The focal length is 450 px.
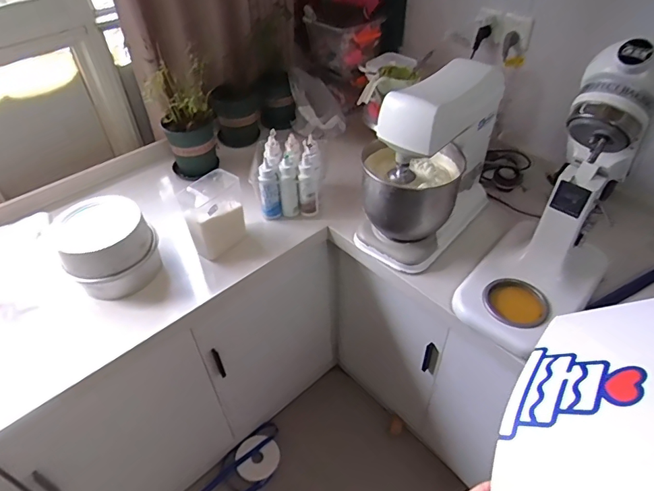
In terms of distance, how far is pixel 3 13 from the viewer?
3.890 feet

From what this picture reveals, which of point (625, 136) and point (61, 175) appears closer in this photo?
point (625, 136)

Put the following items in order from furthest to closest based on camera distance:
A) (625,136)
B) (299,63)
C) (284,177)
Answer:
(299,63) → (284,177) → (625,136)

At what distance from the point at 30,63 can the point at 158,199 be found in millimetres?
624

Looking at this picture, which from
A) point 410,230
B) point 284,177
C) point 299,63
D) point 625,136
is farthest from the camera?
point 299,63

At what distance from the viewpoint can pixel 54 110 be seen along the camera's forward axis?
139.4cm

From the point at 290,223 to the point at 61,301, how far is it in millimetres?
584

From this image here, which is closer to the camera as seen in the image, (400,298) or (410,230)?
(410,230)

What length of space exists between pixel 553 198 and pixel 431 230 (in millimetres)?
260

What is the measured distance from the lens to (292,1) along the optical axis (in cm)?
149.5

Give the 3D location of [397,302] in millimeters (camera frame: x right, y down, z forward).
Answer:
(184, 149, 1173)

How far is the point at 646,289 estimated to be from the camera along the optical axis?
40.98 inches

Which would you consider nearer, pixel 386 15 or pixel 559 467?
pixel 559 467

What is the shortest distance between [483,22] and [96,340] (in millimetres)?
1259

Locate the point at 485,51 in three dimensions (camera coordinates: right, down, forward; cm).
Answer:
(45.3, -55.2, 128.1)

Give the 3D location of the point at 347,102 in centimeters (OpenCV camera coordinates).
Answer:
(7.3, -50.9, 160.4)

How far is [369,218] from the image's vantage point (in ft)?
3.514

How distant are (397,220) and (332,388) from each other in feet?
2.855

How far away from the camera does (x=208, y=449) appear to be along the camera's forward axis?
4.894 ft

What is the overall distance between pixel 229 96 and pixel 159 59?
0.884 feet

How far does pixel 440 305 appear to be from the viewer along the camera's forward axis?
1.017 metres

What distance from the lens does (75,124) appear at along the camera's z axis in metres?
1.443

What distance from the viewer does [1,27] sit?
1205 millimetres
